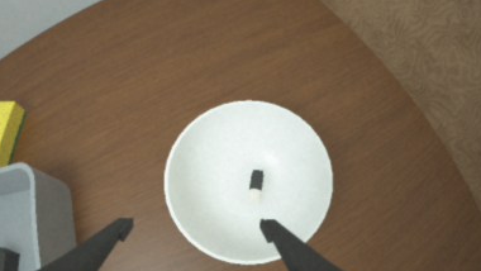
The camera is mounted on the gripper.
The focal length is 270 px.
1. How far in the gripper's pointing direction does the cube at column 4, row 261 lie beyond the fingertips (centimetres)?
12.7 centimetres in the pointing direction.
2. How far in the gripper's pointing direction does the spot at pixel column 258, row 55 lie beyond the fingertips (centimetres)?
26.7 centimetres in the pointing direction.
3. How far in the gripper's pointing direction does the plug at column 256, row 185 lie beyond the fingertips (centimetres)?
16.5 centimetres in the pointing direction.
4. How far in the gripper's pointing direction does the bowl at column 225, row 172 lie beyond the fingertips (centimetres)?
18.9 centimetres in the pointing direction.
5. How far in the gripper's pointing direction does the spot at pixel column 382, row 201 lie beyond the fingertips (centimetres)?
14.8 centimetres in the pointing direction.
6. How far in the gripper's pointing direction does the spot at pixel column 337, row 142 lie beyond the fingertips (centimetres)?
19.1 centimetres in the pointing direction.
